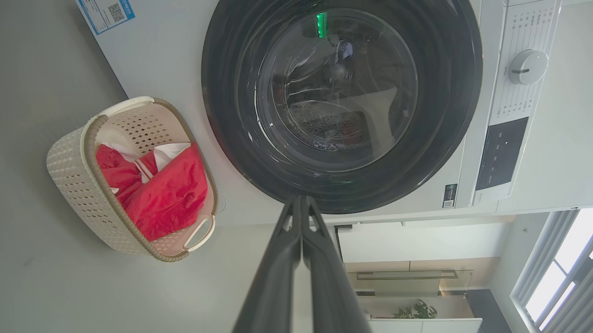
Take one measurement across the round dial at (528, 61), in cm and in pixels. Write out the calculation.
Real size ~ 5.2 cm
Edges: (525, 85), (530, 49)
Apparent size = sqrt((530 - 525)**2 + (85 - 49)**2) = 36 px
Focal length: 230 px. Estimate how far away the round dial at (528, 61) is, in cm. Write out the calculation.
Distance = focal length * real size / apparent size = 230 * 5.2 / 36 = 33.2 cm
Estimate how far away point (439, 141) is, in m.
0.370
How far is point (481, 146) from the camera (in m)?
0.407
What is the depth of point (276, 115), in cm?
46.5
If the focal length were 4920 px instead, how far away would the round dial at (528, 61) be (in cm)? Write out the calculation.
Distance = focal length * real size / apparent size = 4920 * 5.2 / 36 = 710.7 cm
